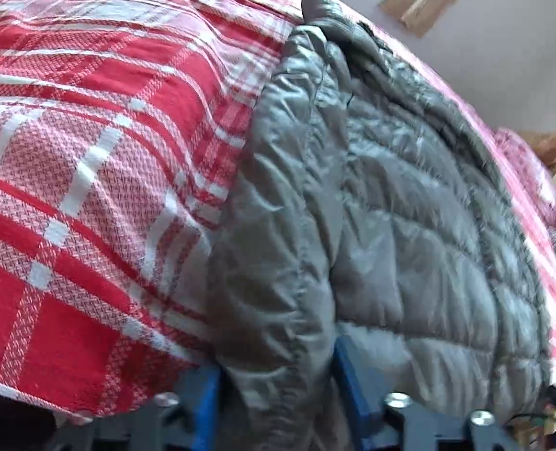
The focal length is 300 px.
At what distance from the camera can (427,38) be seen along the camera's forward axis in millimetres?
1748

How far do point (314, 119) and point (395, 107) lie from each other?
0.516 ft

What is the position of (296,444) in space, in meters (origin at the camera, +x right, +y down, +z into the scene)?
(0.007, 0.079, 0.085)

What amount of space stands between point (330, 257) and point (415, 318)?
70 mm

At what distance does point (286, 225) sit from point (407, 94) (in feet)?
0.905

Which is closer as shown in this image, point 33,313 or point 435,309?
point 33,313

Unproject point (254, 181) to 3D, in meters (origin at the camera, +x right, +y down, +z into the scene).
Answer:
(-0.010, -0.019, 0.125)

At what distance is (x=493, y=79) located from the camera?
70.48 inches

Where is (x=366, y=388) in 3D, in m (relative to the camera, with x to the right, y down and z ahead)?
(0.028, 0.049, 0.077)

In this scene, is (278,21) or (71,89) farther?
(278,21)

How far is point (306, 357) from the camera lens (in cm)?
9.4

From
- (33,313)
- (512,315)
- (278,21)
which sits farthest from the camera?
(278,21)

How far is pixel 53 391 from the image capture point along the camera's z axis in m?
0.062

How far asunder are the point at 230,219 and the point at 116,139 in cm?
5.5

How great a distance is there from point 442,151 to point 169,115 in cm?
28.0

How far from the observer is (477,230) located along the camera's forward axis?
24.0 centimetres

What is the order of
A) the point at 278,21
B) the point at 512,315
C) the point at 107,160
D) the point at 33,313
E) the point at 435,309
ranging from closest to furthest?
the point at 33,313
the point at 107,160
the point at 435,309
the point at 512,315
the point at 278,21

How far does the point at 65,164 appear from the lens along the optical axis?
3.09 inches

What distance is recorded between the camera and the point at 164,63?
0.436 ft

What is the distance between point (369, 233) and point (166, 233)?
10.8 cm

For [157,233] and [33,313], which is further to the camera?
[157,233]

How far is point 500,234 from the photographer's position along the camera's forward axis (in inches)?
10.62

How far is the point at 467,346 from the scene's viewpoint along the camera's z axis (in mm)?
158
